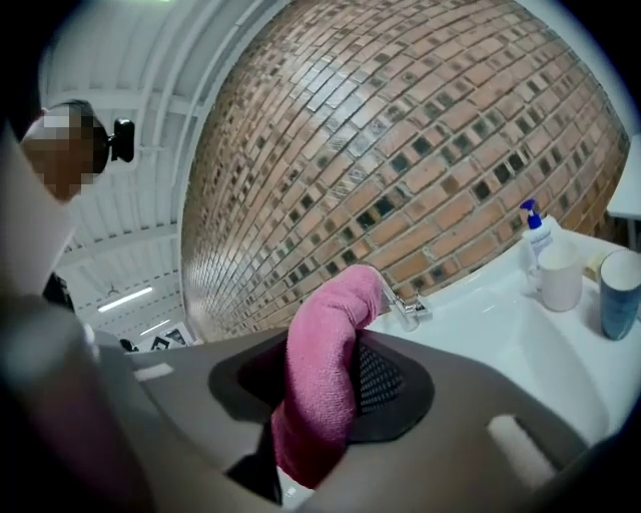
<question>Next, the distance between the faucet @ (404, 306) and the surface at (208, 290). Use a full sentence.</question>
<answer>The estimated distance from the surface at (208, 290) to the faucet @ (404, 306) is 187.1 cm.</answer>
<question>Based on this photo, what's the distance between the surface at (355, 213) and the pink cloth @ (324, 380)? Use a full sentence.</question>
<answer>As the crow flies, the surface at (355, 213) to the pink cloth @ (324, 380) is 44.4 cm.</answer>
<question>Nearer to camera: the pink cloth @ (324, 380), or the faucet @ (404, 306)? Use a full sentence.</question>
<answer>Checking the pink cloth @ (324, 380) against the faucet @ (404, 306), the one with less depth is the pink cloth.</answer>
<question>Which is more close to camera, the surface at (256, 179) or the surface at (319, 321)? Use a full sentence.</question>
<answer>For the surface at (256, 179) versus the surface at (319, 321), closer to the camera is the surface at (319, 321).</answer>
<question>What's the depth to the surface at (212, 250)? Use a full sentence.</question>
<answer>From where the picture was taken, the surface at (212, 250) is about 108.1 cm away.</answer>
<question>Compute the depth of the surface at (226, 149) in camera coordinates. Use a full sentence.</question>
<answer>From the viewpoint of this photo, the surface at (226, 149) is 68.5 cm away.</answer>
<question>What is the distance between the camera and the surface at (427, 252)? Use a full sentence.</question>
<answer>From the lens, the surface at (427, 252) is about 37.5 cm away.</answer>
